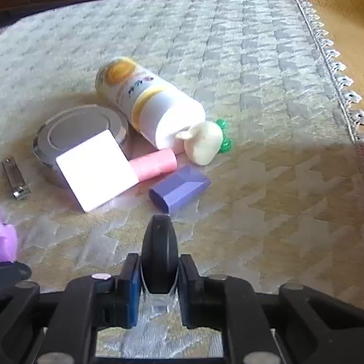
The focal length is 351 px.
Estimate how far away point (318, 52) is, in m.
0.377
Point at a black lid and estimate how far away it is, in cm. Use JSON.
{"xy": [160, 257], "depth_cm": 12.1}
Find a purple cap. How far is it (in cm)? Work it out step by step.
Position in the image: (180, 188)
Opposite edges: (155, 206), (201, 170)
Span in the image = sqrt((201 - 155)^2 + (206 - 170)^2) = 58 px
Real span: about 3.9 cm
Depth = focal length * real span / span in the image = 351 * 3.9 / 58 = 23.6 cm
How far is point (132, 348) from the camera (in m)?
0.163
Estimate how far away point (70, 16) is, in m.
0.546
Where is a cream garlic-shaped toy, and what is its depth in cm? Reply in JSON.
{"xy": [203, 142], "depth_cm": 23.7}
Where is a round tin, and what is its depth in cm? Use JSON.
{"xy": [78, 137], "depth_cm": 25.1}
